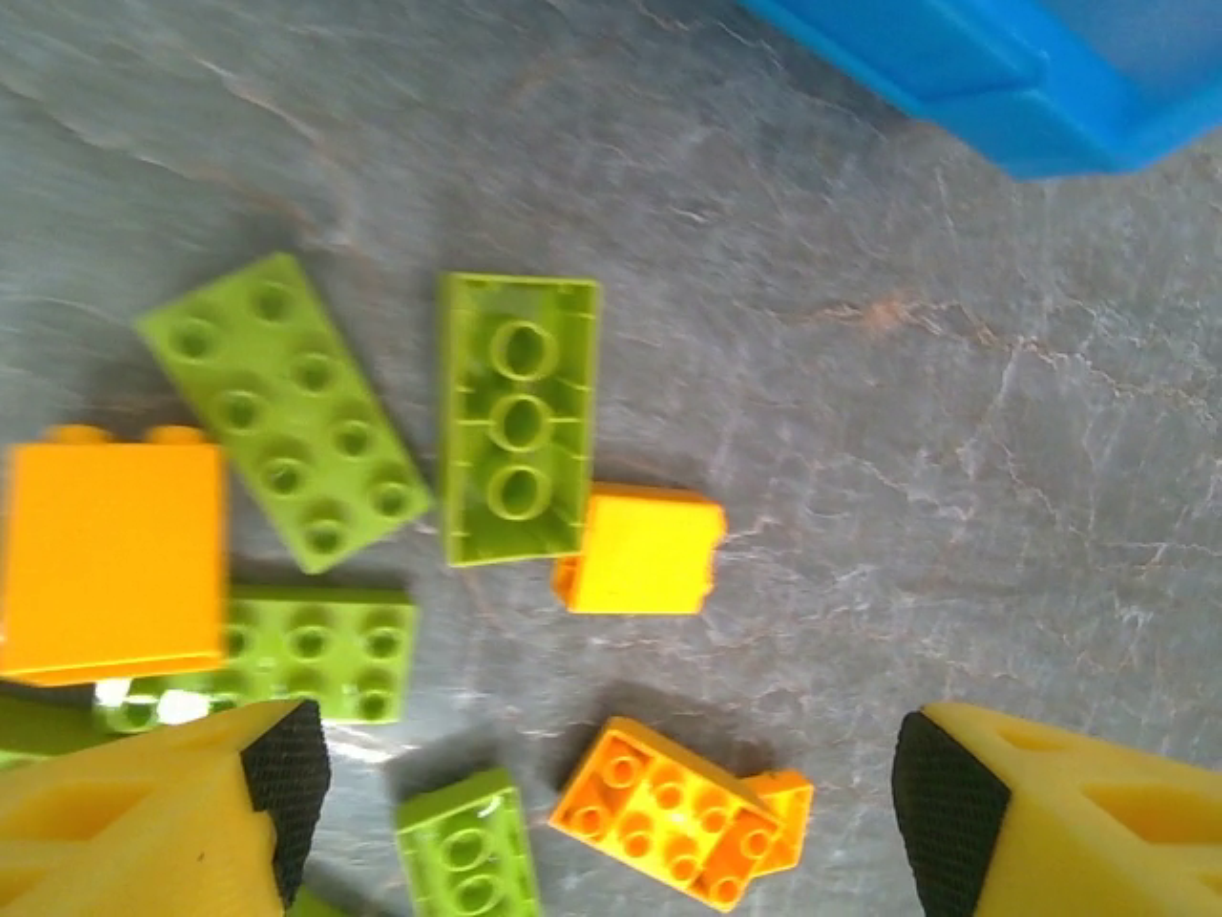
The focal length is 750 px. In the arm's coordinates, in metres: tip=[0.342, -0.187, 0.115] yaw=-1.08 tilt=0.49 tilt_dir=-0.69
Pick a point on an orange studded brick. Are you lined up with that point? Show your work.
Orange studded brick: pixel (673, 812)
Spot straight below the gripper: (447, 531)
Offset right in the image ~ 0.056 m
Offset up in the image ~ -0.093 m
Image right, in the arm's axes = (cos(yaw), sin(yaw)) = (cos(-1.08), sin(-1.08)) = (0.471, -0.882)
Image up, in the arm's axes = (-sin(yaw), cos(yaw)) = (0.882, 0.471)
Move = offset right * image right + offset up * image up = 0.056 * (0.471, -0.882) + (-0.093) * (0.882, 0.471) = (-0.056, -0.093) m
Goal = tip + move = (0.342, -0.187) + (-0.056, -0.093) = (0.286, -0.280) m
Length of the move = sqrt((-0.056)**2 + (-0.093)**2) = 0.109 m
Lined up (within 0.02 m)? 0.109 >= 0.02, so no
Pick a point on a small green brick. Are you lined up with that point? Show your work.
Small green brick: pixel (468, 849)
Spot straight below the gripper: (447, 531)
Offset right in the image ~ 0.001 m
Offset up in the image ~ -0.096 m
Image right, in the arm's axes = (cos(yaw), sin(yaw)) = (cos(-1.08), sin(-1.08)) = (0.471, -0.882)
Image up, in the arm's axes = (-sin(yaw), cos(yaw)) = (0.882, 0.471)
Move = offset right * image right + offset up * image up = 0.001 * (0.471, -0.882) + (-0.096) * (0.882, 0.471) = (-0.084, -0.046) m
Goal = tip + move = (0.342, -0.187) + (-0.084, -0.046) = (0.258, -0.233) m
Length of the move = sqrt((-0.084)**2 + (-0.046)**2) = 0.096 m
Lined up (within 0.02 m)? 0.096 >= 0.02, so no
